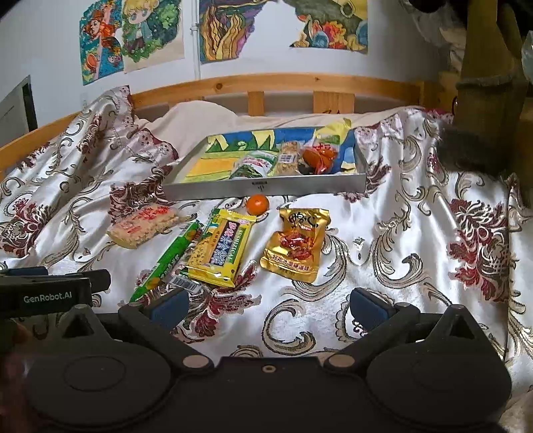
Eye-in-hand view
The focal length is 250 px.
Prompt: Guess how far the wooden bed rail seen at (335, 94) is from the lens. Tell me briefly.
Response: Looking through the camera, the wooden bed rail seen at (335, 94) is about 61.2 cm away.

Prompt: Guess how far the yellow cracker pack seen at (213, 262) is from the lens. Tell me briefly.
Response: Looking through the camera, the yellow cracker pack seen at (213, 262) is about 25.6 cm away.

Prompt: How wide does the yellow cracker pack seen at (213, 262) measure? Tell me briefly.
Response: The yellow cracker pack seen at (213, 262) is roughly 5.1 cm across.

